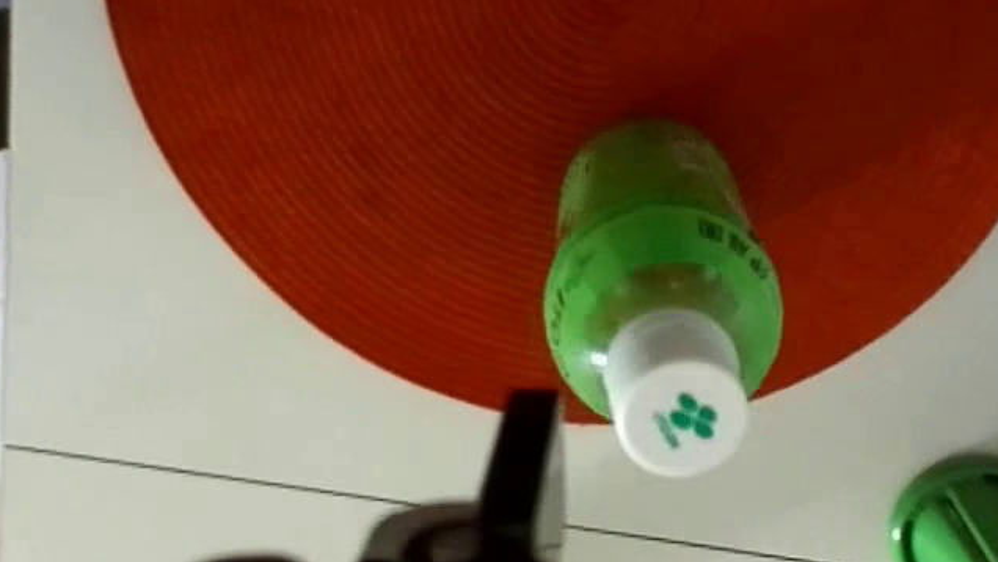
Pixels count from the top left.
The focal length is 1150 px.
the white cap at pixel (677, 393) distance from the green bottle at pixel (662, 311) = 3.0 cm
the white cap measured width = 3.1 cm
